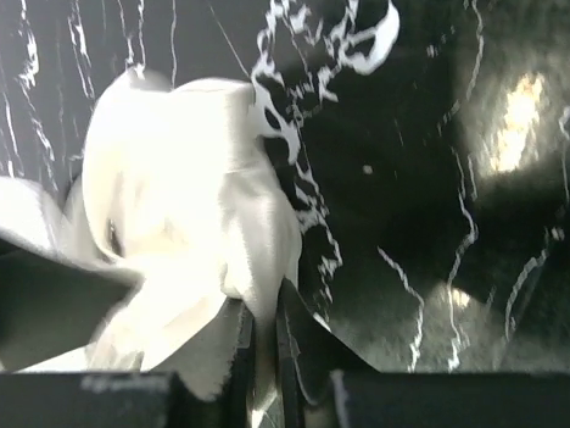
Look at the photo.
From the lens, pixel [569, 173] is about 11 cm away.
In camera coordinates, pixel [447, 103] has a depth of 12 cm.
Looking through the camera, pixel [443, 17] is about 12 cm away.
